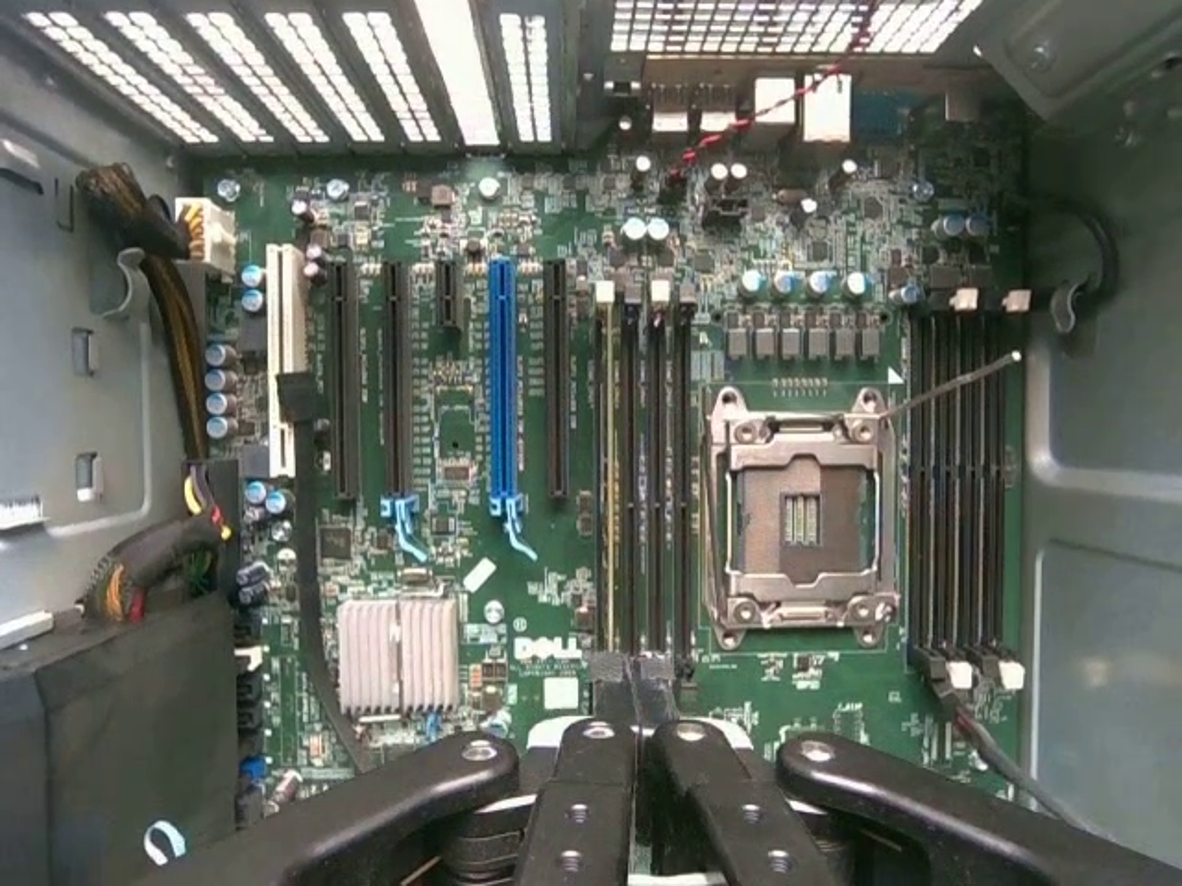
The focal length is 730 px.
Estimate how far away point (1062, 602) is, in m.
0.271
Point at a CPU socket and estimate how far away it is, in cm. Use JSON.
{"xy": [802, 499], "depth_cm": 28.5}
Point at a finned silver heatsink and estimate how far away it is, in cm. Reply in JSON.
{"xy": [396, 645], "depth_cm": 27.5}
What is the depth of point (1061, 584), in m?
0.271
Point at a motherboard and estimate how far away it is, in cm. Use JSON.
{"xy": [617, 377], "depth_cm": 28.2}
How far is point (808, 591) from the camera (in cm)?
28.2
